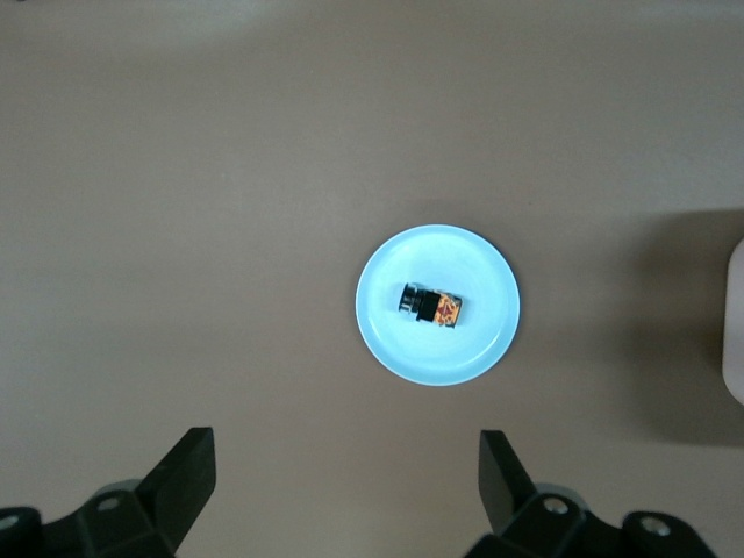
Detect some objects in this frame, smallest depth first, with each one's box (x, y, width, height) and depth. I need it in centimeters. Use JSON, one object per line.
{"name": "small black bottle", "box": [399, 284, 63, 44], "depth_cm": 50.0}
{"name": "light blue plate", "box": [356, 224, 164, 162], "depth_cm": 51.5}

